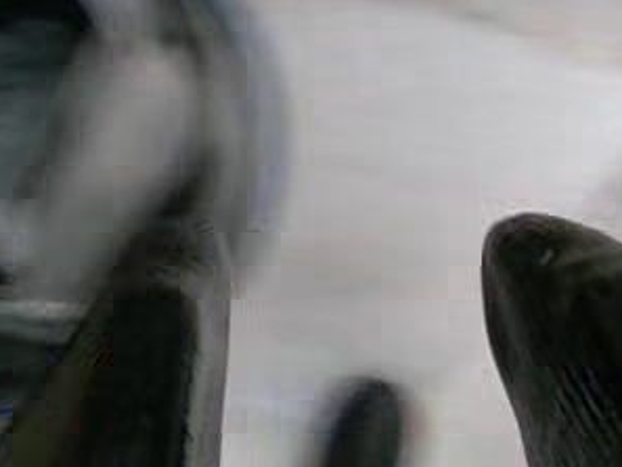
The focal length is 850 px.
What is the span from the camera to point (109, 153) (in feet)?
1.628

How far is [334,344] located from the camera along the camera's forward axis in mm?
661

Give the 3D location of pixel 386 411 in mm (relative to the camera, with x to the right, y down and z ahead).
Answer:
(53, 127, 618)

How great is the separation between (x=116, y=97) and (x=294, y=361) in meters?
0.286

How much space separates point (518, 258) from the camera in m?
0.091

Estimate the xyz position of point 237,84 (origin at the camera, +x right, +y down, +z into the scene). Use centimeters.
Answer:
(-3.9, -7.8, 44.1)

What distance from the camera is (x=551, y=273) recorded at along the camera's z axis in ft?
0.269

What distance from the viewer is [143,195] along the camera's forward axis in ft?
1.697

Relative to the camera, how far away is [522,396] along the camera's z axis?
0.093 metres

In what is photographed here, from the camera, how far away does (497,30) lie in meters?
0.675

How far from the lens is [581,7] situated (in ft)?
2.196

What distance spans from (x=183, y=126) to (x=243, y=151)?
3.6 cm

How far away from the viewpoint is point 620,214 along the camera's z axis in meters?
0.655

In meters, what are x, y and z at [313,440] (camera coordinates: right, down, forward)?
(0.000, 0.159, 0.660)
